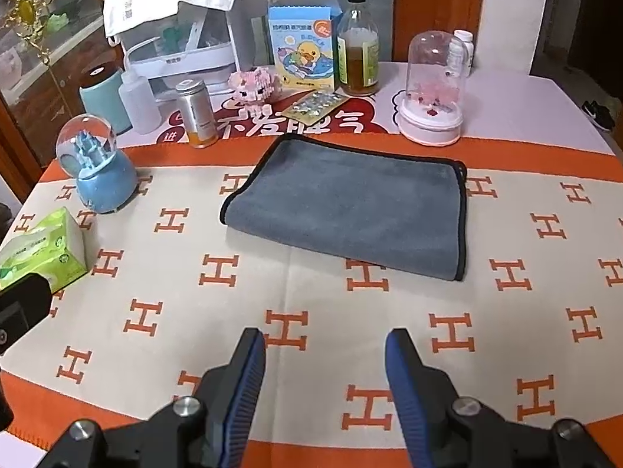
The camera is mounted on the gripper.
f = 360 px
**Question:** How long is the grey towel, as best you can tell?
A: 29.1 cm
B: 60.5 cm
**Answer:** A

